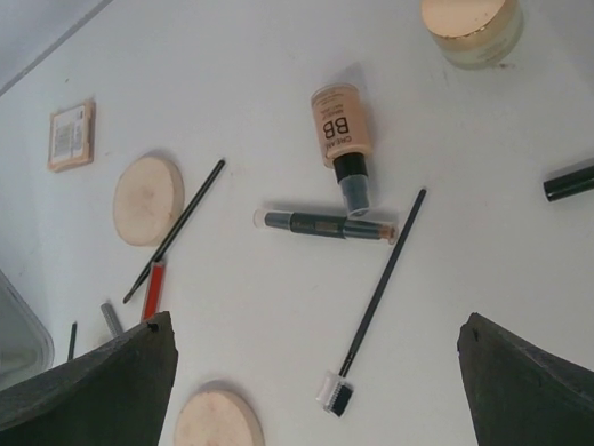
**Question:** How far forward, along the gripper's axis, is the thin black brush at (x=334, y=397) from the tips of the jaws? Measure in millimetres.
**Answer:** 72 millimeters

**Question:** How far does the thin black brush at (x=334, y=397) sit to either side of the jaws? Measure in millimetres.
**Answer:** right by 10 millimeters

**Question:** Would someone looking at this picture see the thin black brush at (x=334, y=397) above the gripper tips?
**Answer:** no

